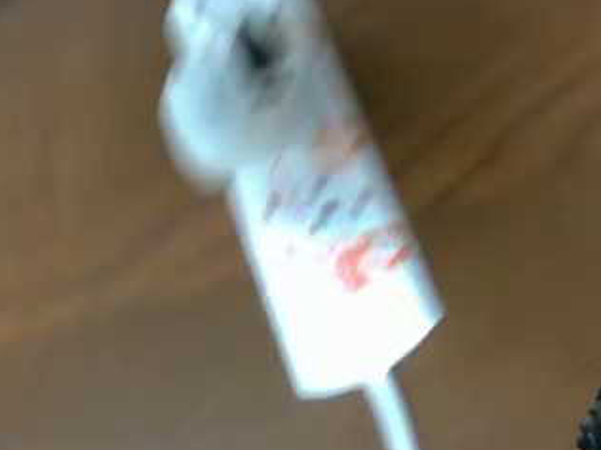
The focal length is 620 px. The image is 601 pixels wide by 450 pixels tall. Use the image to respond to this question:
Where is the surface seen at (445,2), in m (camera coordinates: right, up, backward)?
(0.080, 0.124, -0.346)

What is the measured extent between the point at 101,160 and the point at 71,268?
0.198 ft

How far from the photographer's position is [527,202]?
31.6 centimetres

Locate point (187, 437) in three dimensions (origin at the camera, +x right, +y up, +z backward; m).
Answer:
(-0.054, -0.100, -0.289)

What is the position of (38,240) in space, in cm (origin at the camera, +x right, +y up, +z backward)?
(-13.7, -0.8, -31.5)

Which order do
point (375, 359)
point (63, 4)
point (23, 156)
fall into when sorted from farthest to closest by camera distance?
1. point (63, 4)
2. point (23, 156)
3. point (375, 359)

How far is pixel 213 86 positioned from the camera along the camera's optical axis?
288 mm

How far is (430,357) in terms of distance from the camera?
11.69 inches

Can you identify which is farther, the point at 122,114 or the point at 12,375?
the point at 122,114

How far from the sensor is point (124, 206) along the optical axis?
1.046 ft

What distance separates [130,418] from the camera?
0.958ft

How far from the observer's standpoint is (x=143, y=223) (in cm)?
31.7

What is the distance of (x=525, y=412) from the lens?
290mm

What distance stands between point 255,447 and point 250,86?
169 millimetres

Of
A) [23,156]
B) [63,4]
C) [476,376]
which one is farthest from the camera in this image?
[63,4]

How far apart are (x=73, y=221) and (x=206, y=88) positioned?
0.102 m

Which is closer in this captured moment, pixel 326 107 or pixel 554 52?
pixel 326 107

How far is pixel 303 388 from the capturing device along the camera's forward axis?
0.294m

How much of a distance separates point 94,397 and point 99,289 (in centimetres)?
5.3

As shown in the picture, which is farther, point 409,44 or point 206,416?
point 409,44

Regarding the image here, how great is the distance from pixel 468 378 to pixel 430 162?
0.356 ft

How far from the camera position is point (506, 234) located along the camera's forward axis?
0.312 m
